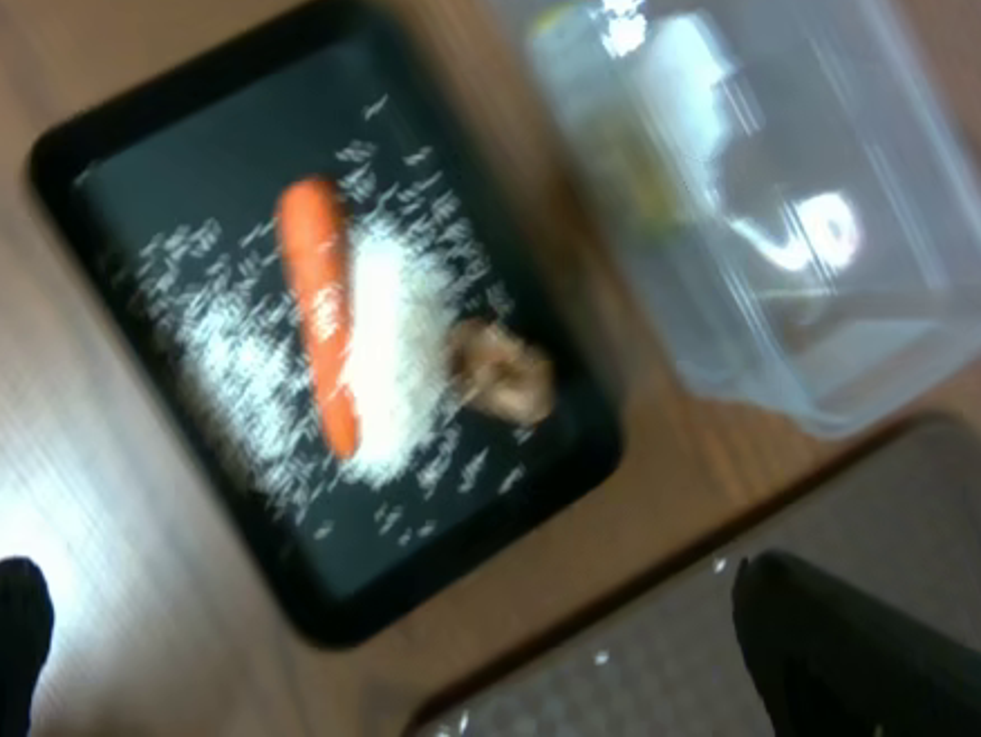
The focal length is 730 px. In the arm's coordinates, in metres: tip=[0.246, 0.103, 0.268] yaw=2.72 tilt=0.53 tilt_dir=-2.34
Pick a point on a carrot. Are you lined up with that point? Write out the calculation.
Carrot: pixel (307, 213)
Going straight down, the gripper lands at: (283, 420)
Offset right in the image: about 0.008 m
Offset up in the image: about 0.100 m
Image right, in the arm's axes = (cos(yaw), sin(yaw)) = (cos(2.72), sin(2.72)) = (-0.912, 0.409)
Image up, in the arm's axes = (-sin(yaw), cos(yaw)) = (-0.409, -0.912)
Move = offset right * image right + offset up * image up = 0.008 * (-0.912, 0.409) + 0.100 * (-0.409, -0.912) = (-0.048, -0.088) m
New position = tip + move = (0.246, 0.103) + (-0.048, -0.088) = (0.198, 0.015) m
Length of the move = sqrt((-0.048)^2 + (-0.088)^2) = 0.100 m
Lined up (within 0.02 m)? 0.100 >= 0.02, so no
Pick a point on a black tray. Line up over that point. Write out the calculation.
Black tray: pixel (263, 117)
Going straight down, the gripper lands at: (283, 420)
Offset right in the image: about -0.014 m
Offset up in the image: about 0.154 m
Image right, in the arm's axes = (cos(yaw), sin(yaw)) = (cos(2.72), sin(2.72)) = (-0.912, 0.409)
Image up, in the arm's axes = (-sin(yaw), cos(yaw)) = (-0.409, -0.912)
Move = offset right * image right + offset up * image up = -0.014 * (-0.912, 0.409) + 0.154 * (-0.409, -0.912) = (-0.050, -0.146) m
New position = tip + move = (0.246, 0.103) + (-0.050, -0.146) = (0.196, -0.043) m
Length of the move = sqrt((-0.050)^2 + (-0.146)^2) = 0.154 m
Lined up to begin with (within 0.02 m)? 0.154 >= 0.02, so no
